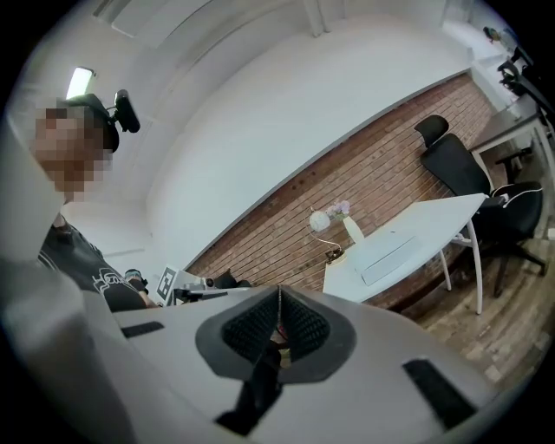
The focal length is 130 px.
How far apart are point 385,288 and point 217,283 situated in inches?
44.78

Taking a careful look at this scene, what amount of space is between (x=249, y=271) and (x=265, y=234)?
43.3 cm

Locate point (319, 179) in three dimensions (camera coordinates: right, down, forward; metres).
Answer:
(0.315, -0.331, 0.971)

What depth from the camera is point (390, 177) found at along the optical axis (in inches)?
30.35

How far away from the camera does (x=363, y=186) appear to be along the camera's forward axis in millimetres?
853

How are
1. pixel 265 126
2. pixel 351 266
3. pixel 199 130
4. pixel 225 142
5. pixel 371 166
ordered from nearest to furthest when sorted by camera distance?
1. pixel 351 266
2. pixel 371 166
3. pixel 265 126
4. pixel 225 142
5. pixel 199 130

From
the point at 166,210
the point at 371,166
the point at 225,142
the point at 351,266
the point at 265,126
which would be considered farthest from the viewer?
the point at 166,210

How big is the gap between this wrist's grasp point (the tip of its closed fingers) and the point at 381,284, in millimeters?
446

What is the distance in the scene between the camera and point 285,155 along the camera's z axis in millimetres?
912

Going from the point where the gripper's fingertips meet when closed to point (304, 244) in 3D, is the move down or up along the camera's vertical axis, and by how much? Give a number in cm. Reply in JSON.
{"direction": "down", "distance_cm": 13.8}

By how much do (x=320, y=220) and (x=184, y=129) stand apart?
2.177 m

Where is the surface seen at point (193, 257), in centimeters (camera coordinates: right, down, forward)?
(-101.2, 43.5, 135.6)

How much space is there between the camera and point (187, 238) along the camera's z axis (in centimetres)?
137.3

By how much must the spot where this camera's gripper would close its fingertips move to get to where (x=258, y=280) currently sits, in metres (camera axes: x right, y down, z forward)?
(-0.193, 0.527, 1.098)

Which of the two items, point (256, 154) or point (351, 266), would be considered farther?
point (256, 154)

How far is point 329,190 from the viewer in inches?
37.37

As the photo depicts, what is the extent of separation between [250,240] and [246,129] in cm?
103.6

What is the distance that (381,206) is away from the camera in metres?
0.808

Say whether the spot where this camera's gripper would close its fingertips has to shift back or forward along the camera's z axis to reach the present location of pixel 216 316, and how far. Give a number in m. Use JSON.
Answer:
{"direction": "back", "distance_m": 0.051}

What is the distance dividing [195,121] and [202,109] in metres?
0.189

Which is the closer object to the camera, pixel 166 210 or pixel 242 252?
pixel 242 252

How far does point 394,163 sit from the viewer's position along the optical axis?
0.751 metres

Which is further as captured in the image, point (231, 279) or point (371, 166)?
point (231, 279)

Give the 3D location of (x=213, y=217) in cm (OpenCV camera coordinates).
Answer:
(-63.7, -4.0, 119.0)

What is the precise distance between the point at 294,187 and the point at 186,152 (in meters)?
1.504

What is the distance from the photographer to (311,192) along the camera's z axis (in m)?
0.998

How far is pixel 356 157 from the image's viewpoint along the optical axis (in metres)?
0.857
